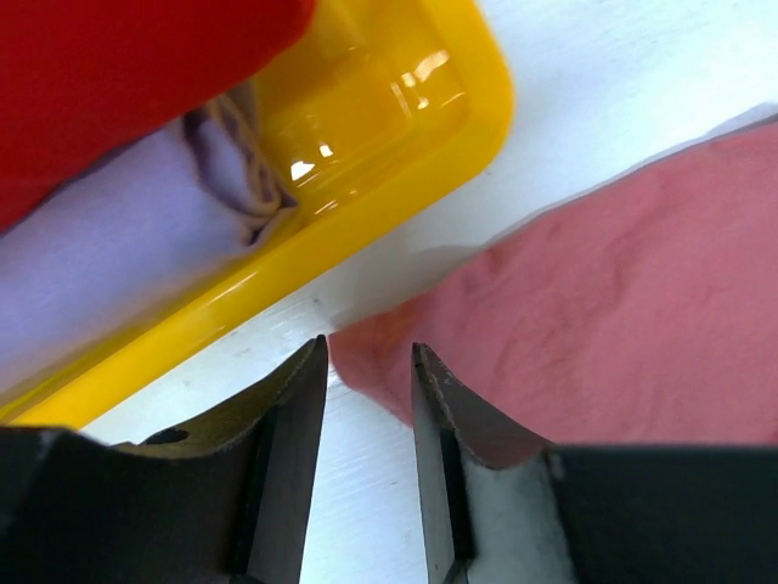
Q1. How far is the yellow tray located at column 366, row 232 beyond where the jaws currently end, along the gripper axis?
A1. 0.6 cm

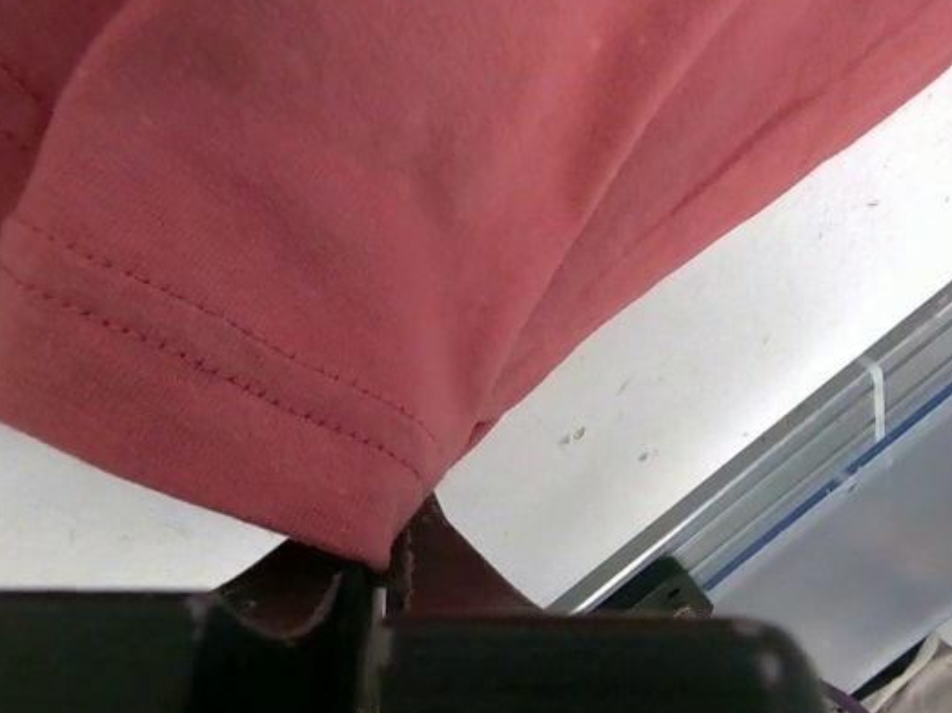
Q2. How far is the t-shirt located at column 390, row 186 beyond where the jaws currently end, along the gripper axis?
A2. 0.6 cm

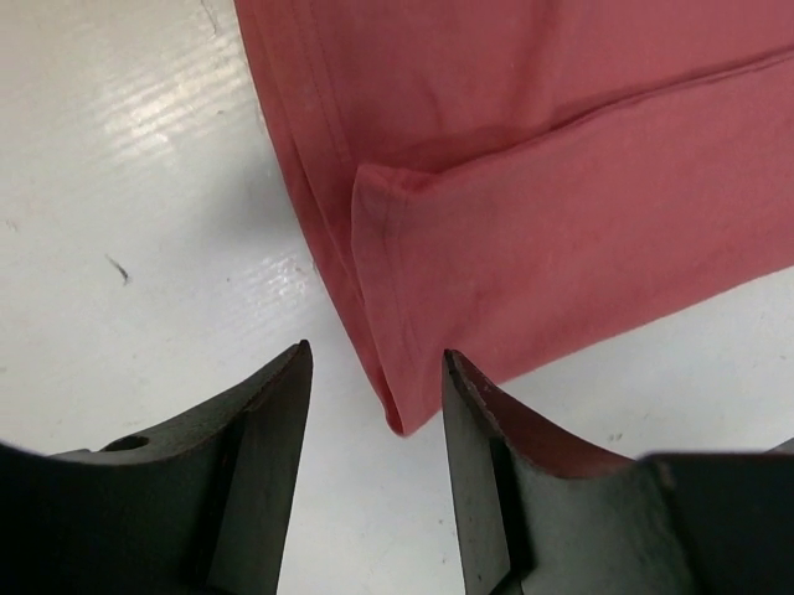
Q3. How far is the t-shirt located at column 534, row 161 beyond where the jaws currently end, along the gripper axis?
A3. 9.6 cm

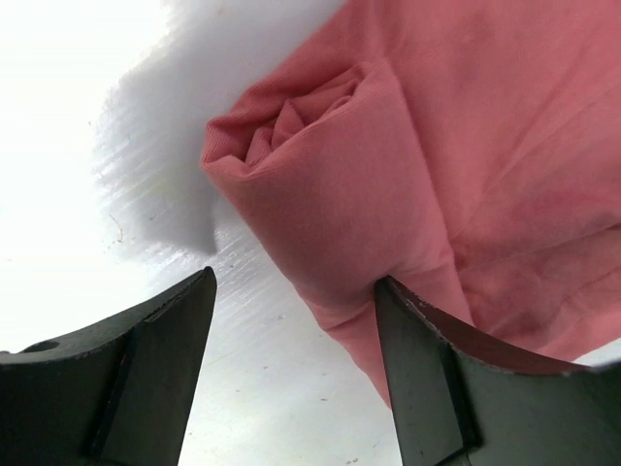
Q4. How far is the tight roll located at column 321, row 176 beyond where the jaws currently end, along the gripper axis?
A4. 1.1 cm

